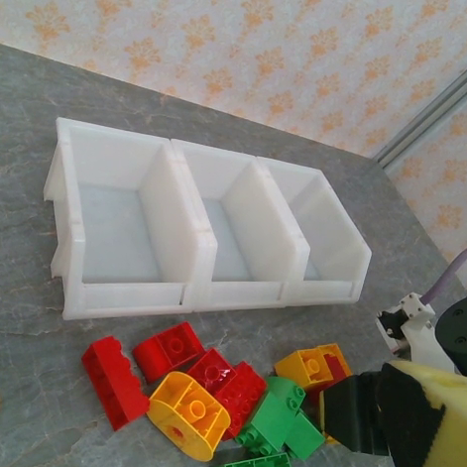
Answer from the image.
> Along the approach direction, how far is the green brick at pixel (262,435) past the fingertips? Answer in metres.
0.146 metres
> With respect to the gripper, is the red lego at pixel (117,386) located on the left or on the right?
left
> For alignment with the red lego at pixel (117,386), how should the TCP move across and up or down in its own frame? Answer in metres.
0.049 metres to the left; 0.151 metres down
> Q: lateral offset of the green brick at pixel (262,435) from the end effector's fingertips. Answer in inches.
2.5 inches to the right
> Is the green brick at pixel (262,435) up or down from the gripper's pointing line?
down
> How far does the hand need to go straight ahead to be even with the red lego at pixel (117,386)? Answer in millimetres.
142 millimetres
